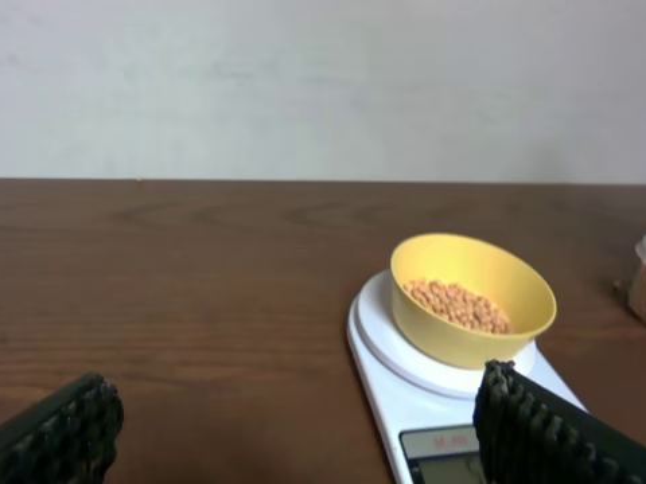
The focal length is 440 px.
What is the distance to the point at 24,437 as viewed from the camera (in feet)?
0.206

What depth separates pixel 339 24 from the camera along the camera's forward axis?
0.537m

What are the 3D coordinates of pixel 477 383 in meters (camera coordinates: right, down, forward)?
(0.106, 0.098, 0.306)

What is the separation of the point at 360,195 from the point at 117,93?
0.338m

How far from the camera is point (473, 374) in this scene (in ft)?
1.018

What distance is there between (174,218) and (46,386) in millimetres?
248

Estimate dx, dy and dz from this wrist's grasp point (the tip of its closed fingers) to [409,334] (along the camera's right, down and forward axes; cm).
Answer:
(6.9, 3.3, 22.7)

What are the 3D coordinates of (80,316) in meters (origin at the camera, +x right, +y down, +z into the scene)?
(-0.201, 0.062, 0.349)

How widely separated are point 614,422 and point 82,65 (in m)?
0.621

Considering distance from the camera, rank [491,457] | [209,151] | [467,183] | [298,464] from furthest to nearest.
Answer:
[467,183]
[209,151]
[298,464]
[491,457]

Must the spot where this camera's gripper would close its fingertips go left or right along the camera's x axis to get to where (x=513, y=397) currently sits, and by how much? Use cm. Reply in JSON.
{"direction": "right", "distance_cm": 4.2}

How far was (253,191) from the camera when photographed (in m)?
0.589

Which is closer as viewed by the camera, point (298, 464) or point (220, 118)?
point (298, 464)

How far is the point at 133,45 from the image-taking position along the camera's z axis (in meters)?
0.488

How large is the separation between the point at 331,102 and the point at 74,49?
31.4 cm

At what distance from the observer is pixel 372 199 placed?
2.034 ft

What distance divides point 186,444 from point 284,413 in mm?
68

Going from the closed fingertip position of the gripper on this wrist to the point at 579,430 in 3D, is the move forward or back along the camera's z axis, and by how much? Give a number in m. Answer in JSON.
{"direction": "back", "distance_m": 0.026}

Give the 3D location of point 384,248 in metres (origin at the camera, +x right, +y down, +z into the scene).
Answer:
(0.070, 0.007, 0.514)

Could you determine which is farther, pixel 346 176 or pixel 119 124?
pixel 346 176

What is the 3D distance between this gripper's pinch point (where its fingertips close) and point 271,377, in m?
0.247

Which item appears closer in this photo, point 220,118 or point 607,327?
point 607,327

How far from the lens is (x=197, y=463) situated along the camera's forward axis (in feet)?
0.867

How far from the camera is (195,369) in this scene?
1.065ft

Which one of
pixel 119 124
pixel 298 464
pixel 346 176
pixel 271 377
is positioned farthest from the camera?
pixel 346 176

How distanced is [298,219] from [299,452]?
30.7cm

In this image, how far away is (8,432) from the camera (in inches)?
2.45
